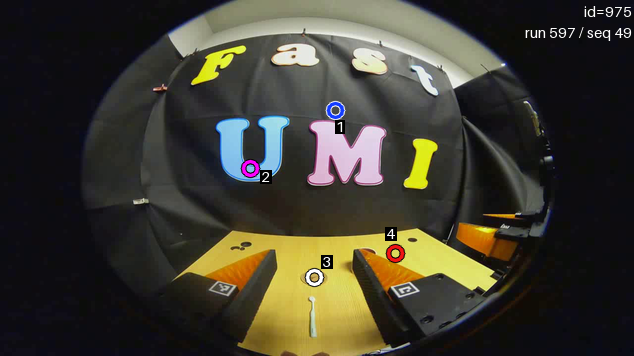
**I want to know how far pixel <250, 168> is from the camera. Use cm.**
64.2 centimetres

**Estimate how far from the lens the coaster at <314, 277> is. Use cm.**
43.8 centimetres

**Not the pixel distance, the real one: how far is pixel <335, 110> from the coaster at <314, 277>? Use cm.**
75.1 centimetres

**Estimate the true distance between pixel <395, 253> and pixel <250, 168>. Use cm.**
74.2 centimetres

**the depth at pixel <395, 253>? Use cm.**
54.5 centimetres

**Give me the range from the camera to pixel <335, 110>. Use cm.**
63.2 centimetres

